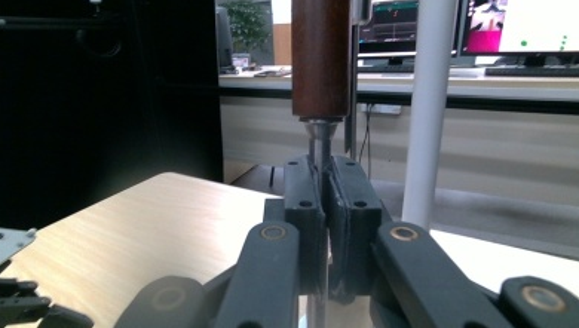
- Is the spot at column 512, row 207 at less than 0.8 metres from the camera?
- No
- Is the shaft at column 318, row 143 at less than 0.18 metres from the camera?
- Yes
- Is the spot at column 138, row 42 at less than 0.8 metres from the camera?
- No
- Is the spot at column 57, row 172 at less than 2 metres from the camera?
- Yes
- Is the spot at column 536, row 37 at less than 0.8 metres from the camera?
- No
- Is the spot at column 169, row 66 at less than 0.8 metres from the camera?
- No
